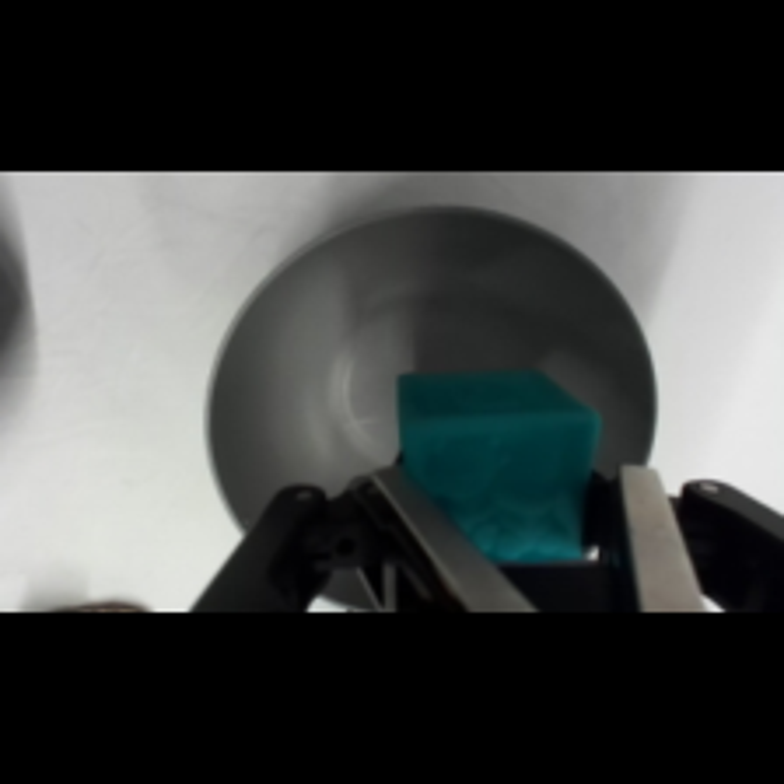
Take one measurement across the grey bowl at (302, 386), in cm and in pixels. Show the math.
Actual size ~ 15.7 cm
Opposite edges: (216, 383), (639, 325)
Size in pixels = sqrt((639 - 216)**2 + (383 - 325)**2) = 427 px
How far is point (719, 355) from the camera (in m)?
0.222
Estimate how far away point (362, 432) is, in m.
0.230
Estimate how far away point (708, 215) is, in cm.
20.0
